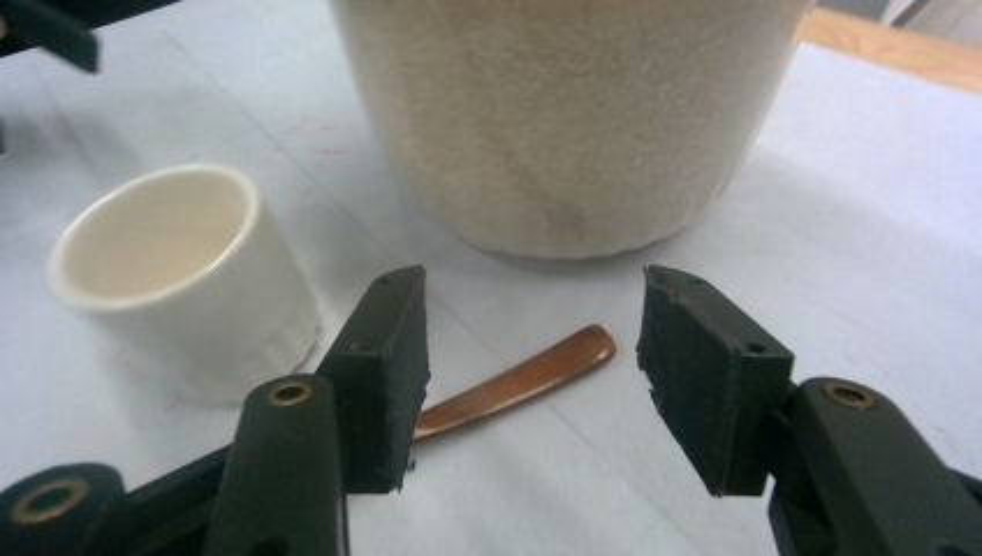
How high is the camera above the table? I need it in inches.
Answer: About 6.8 inches.
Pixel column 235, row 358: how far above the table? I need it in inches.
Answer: About 1.2 inches.
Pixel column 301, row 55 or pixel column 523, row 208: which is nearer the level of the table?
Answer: Pixel column 301, row 55.
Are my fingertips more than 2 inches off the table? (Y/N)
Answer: Y.
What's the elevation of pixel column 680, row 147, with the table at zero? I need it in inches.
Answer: About 2.7 inches.
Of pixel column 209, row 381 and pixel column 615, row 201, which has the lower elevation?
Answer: Pixel column 209, row 381.
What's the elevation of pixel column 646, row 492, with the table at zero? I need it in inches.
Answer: About 0.0 inches.
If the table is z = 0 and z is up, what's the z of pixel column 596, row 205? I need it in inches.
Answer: About 1.9 inches.
